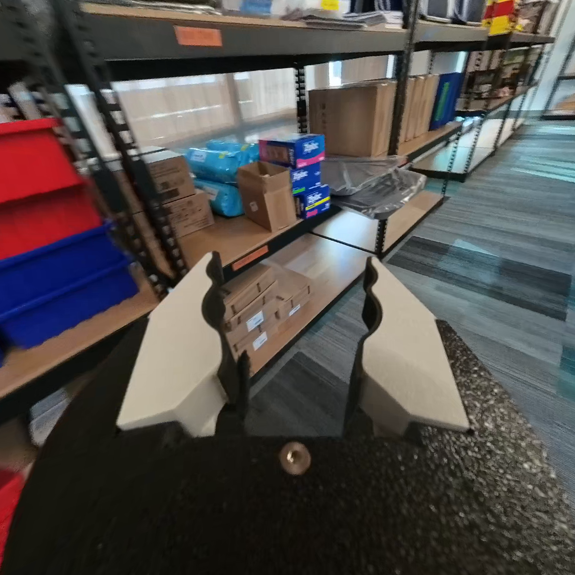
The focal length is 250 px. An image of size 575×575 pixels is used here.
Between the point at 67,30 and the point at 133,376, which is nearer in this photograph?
the point at 133,376

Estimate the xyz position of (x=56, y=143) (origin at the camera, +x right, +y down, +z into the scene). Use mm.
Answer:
(-385, -240, 427)

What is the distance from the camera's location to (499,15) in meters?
1.959

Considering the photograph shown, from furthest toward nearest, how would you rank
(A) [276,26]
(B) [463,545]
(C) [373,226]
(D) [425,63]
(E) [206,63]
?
(D) [425,63]
(C) [373,226]
(E) [206,63]
(A) [276,26]
(B) [463,545]

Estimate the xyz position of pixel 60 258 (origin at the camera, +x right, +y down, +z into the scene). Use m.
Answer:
(-0.459, -0.059, 0.524)

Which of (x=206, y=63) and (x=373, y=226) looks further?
(x=373, y=226)

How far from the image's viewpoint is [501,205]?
222.8 cm

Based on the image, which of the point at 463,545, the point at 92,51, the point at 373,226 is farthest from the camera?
the point at 373,226

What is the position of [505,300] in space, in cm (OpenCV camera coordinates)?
(118.6, 6.8, 135.8)

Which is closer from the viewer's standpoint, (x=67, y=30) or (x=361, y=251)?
(x=67, y=30)

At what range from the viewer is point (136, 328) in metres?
0.086

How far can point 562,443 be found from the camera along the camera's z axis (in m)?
0.846

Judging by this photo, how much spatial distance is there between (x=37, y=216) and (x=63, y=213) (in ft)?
0.124

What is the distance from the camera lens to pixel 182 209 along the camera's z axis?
2.926ft

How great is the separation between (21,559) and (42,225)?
2.051ft

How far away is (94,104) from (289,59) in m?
1.246

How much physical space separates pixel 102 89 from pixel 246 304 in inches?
26.70

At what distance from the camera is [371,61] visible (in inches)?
72.67

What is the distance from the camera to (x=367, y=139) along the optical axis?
4.418 feet

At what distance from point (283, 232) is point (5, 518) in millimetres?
1011

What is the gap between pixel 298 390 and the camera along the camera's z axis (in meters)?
1.101

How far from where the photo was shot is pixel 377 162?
1253mm

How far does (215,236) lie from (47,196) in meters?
0.470
